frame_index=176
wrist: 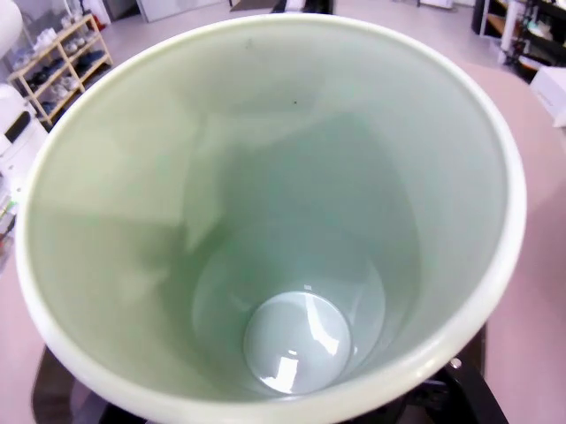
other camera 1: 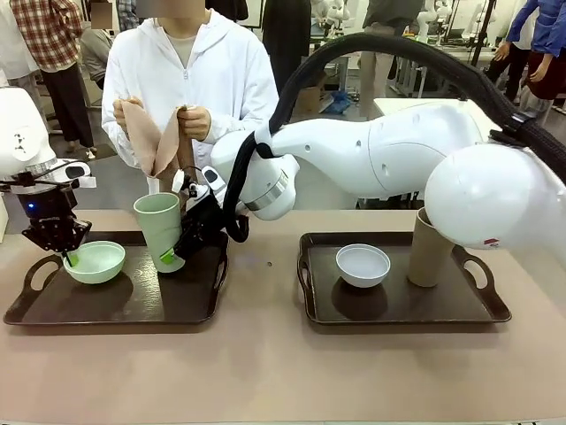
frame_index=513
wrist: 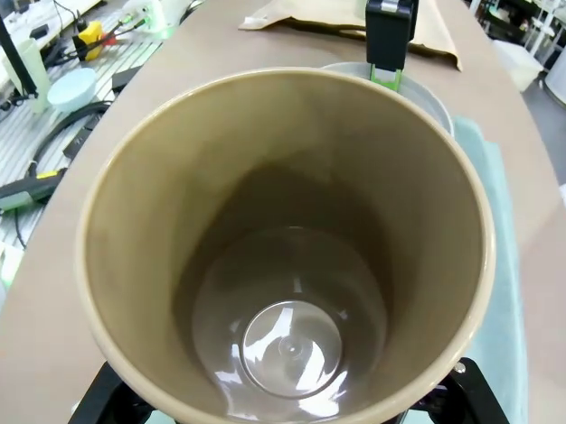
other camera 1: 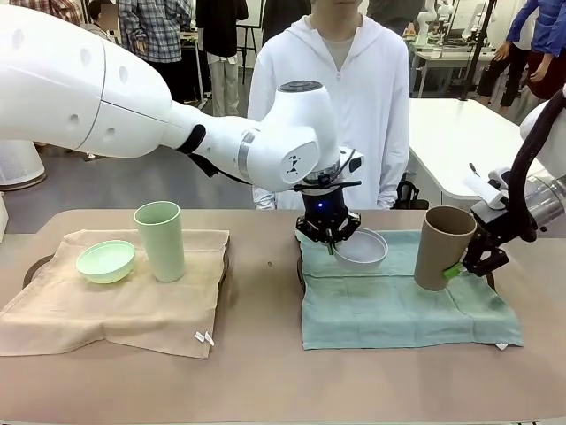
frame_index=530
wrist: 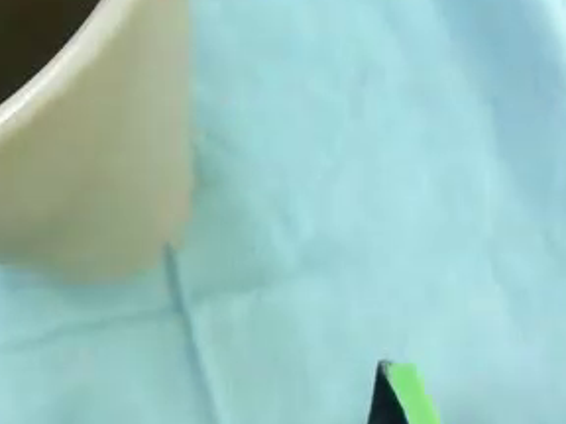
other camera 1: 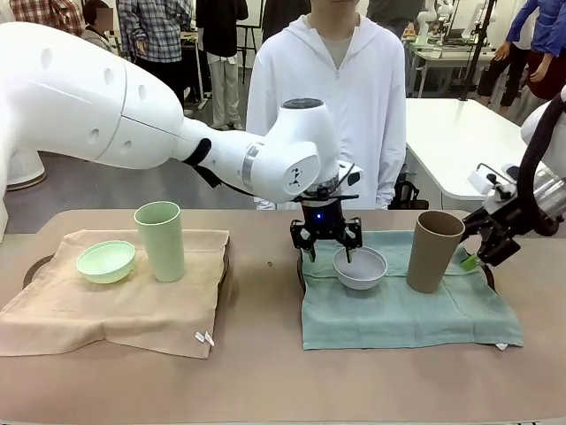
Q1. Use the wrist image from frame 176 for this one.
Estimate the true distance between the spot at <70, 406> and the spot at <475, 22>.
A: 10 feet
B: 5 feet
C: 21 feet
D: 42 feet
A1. A

